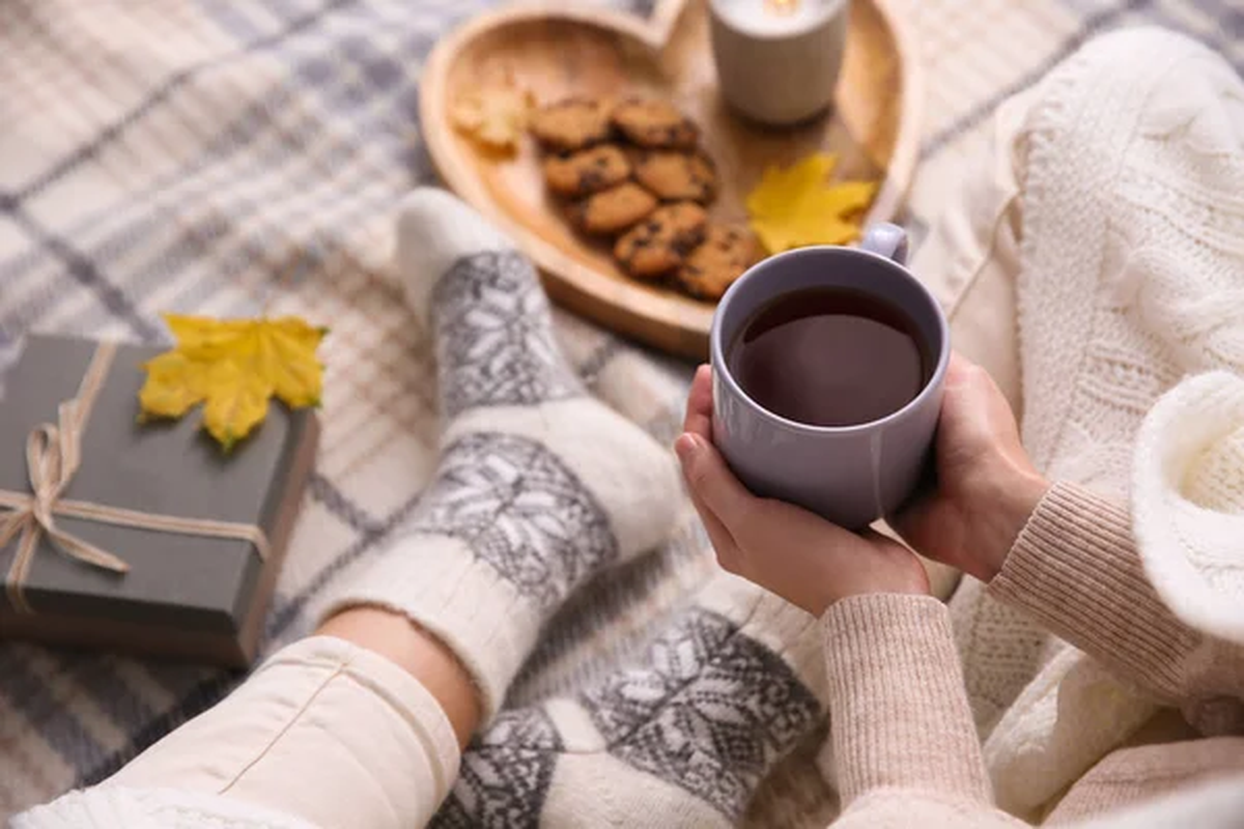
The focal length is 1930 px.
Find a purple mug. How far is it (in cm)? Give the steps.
Location: (828, 452)
Edges: (822, 515), (840, 247)
Apparent size = sqrt((840 - 822)^2 + (515 - 247)^2) = 269 px
Physical size ≈ 10.4 cm
Distance from the camera = focal length * physical size / apparent size = 1930 * 10.4 / 269 = 74.6 cm
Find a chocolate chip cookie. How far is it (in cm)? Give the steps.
Location: (662, 239)
Edges: (623, 266), (703, 210)
Apparent size = sqrt((703 - 623)^2 + (266 - 210)^2) = 98 px
Physical size ≈ 5.5 cm
Distance from the camera = focal length * physical size / apparent size = 1930 * 5.5 / 98 = 108.3 cm
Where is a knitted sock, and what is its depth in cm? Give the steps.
Location: (506, 459)
Edges: (465, 206), (494, 711)
Apparent size = sqrt((494 - 465)^2 + (711 - 206)^2) = 506 px
Physical size ≈ 26.5 cm
Distance from the camera = focal length * physical size / apparent size = 1930 * 26.5 / 506 = 101.1 cm
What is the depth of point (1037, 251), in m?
0.919
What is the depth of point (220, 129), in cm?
119.0
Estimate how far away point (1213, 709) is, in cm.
76.8
